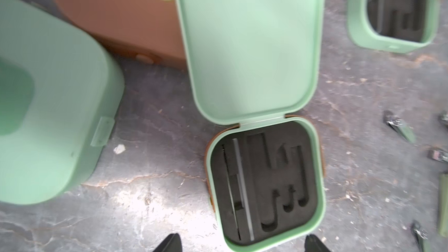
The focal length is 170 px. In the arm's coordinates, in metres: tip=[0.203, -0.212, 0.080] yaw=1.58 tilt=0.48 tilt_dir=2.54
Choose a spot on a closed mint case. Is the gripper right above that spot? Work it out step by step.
Closed mint case: pixel (49, 102)
Where the gripper would land: (221, 203)
Gap right in the image ≈ -0.105 m
Gap up in the image ≈ 0.075 m
Image right, in the arm's axes = (cos(yaw), sin(yaw)) = (cos(1.58), sin(1.58)) = (-0.009, 1.000)
Image up, in the arm's axes = (-sin(yaw), cos(yaw)) = (-1.000, -0.009)
Move = gap right × image right + gap up × image up = -0.105 × (-0.009, 1.000) + 0.075 × (-1.000, -0.009) = (-0.074, -0.106) m
New position = tip + move = (0.203, -0.212) + (-0.074, -0.106) = (0.129, -0.318) m
Distance to move = √((-0.074)² + (-0.106)²) = 0.129 m
Lined up (within 0.02 m)? 0.129 ≥ 0.02, so no
